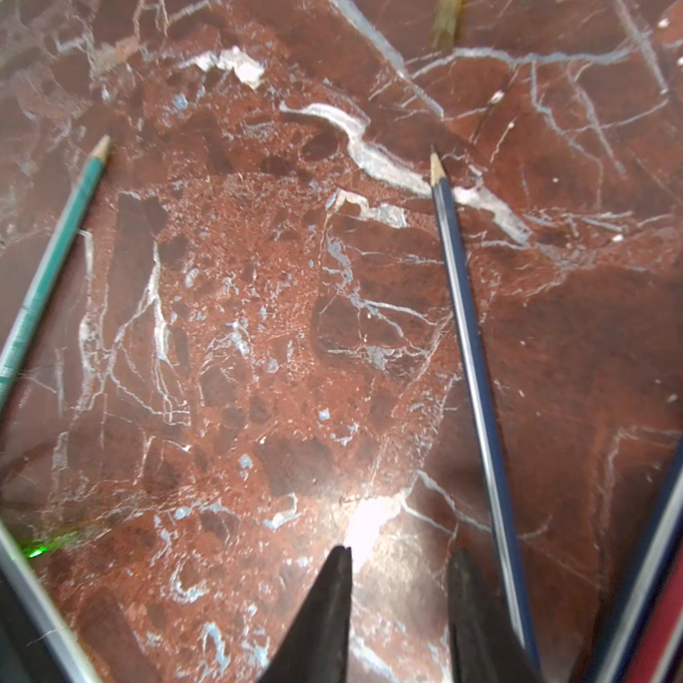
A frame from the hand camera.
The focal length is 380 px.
[request] distance from camera to the pencil at 20,337 (millimetres)? No need to be exact.
[reply] about 193 millimetres
[request] Can you see if the pencil at 20,337 is left of the fingertips? Reply YES or NO.
[reply] YES
[request] Find how much the pencil at 20,337 is above or below the end effector axis, per the wrist camera. Give it in millimetres. No need to be exact.
[reply] 5 millimetres up
